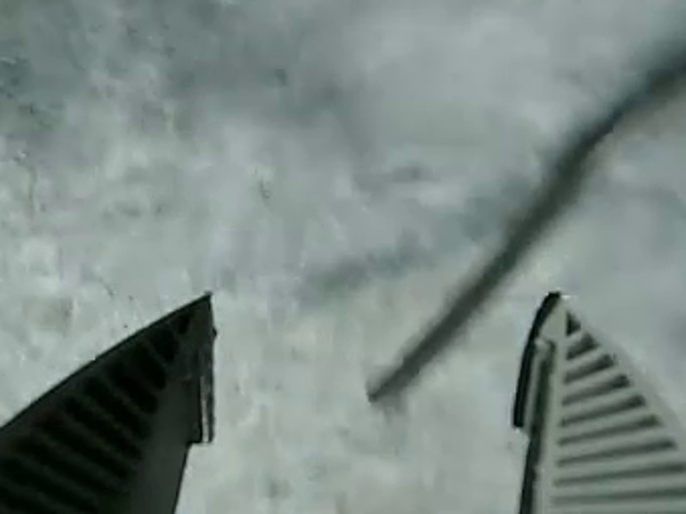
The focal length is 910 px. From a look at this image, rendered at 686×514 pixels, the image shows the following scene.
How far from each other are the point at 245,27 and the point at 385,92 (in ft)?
0.08

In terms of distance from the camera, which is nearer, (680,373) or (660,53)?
(660,53)

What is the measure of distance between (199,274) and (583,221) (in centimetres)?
6.4

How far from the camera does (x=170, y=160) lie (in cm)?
14.4

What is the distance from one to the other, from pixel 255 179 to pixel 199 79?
0.061 feet

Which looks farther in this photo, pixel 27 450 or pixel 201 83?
pixel 201 83

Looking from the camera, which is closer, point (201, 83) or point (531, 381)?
point (531, 381)

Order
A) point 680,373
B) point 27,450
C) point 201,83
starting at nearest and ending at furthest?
1. point 27,450
2. point 201,83
3. point 680,373

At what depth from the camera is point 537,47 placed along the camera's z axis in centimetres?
13.9

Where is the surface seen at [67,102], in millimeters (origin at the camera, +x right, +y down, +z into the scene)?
(-43, -24, 138)

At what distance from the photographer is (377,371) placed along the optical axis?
0.538 ft

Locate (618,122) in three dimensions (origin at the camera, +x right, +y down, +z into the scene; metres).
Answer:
(0.042, -0.021, 0.145)

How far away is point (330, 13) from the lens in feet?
0.44

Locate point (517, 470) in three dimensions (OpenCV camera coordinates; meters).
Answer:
(0.032, 0.039, 0.175)

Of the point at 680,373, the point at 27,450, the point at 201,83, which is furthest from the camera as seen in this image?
the point at 680,373

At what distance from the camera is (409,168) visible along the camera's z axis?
147mm

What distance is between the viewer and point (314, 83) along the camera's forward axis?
0.457 feet

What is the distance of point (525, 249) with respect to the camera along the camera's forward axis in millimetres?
155

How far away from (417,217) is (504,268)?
17 millimetres

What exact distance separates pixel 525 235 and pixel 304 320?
0.04 metres

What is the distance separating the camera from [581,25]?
0.452ft

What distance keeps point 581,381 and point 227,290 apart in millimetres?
67

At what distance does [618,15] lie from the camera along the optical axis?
0.14 m
